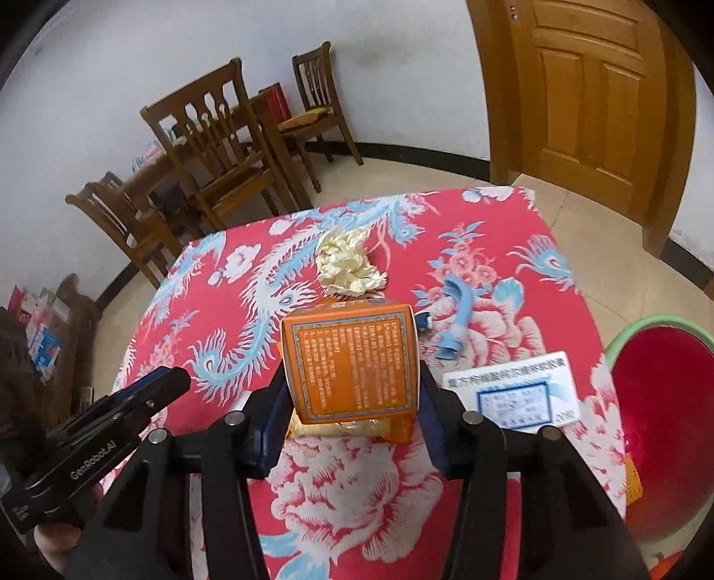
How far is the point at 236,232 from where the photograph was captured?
0.41m

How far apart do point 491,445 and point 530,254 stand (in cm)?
22.8

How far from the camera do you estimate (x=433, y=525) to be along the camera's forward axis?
4.60 inches

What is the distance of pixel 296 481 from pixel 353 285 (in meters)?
0.16

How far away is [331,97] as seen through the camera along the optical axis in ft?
4.54

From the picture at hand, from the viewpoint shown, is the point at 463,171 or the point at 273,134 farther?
the point at 463,171

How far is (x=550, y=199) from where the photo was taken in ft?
3.40

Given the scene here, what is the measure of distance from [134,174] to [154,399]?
1.17m

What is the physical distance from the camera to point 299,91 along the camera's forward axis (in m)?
1.51

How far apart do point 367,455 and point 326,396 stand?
0.10 metres

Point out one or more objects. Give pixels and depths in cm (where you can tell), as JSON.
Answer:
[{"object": "orange printed cardboard box", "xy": [353, 362], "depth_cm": 9.6}, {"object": "red basin", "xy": [665, 415]}]

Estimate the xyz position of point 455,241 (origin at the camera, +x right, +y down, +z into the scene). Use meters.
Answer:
(0.103, -0.055, 0.263)

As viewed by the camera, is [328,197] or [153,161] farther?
[328,197]

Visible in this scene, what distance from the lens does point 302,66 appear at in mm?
1377

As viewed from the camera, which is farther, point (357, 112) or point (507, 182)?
point (357, 112)

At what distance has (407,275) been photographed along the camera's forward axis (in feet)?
0.83

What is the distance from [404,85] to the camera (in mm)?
1146

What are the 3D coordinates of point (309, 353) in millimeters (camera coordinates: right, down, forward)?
(-16, 21, 96)
